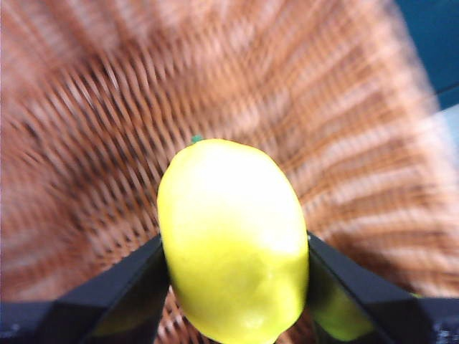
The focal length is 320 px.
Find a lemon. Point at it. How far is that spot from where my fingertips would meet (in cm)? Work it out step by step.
Where the fingertips would meet: pixel (234, 238), depth ~ 13.3 cm
Lemon: pixel (233, 280), depth ~ 9.4 cm
Ahead = object depth - fingertip depth = 9.4 - 13.3 = -3.9 cm
Right of the fingertips ~ 0.0 cm
Down from the fingertips ~ 0.4 cm
Total distance = sqrt(ahead**2 + right**2 + down**2) = sqrt((-3.9)**2 + 0.0**2 + 0.4**2) = 3.9 cm
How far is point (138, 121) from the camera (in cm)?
17.6
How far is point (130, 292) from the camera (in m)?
0.091
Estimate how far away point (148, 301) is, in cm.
10.4
